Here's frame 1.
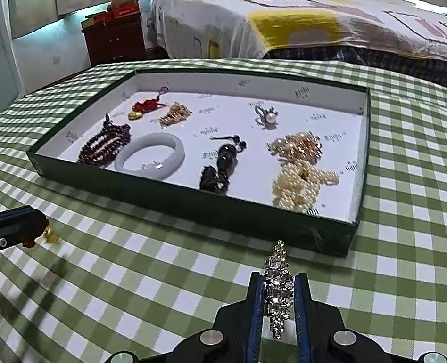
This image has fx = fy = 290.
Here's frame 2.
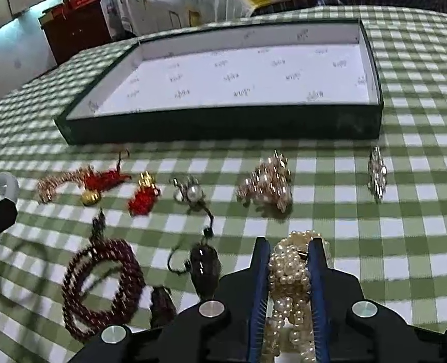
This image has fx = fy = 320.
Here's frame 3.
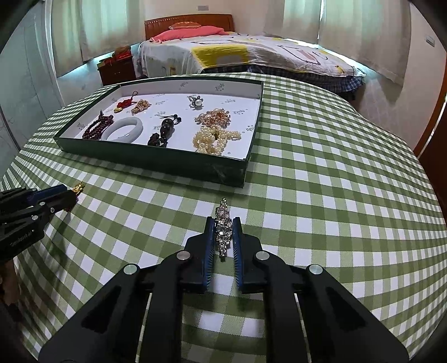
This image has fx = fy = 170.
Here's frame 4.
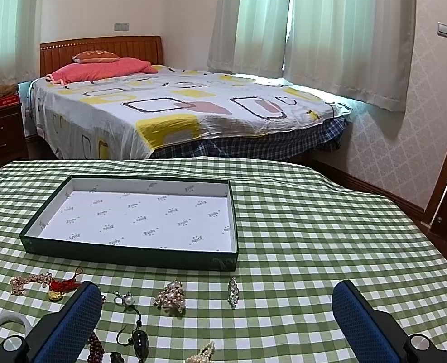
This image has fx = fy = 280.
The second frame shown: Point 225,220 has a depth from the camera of 21.6 cm.
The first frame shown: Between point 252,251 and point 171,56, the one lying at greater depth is point 171,56.
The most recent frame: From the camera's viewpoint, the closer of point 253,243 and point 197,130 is point 253,243.
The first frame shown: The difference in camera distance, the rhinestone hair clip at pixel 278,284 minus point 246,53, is -46.3 cm.
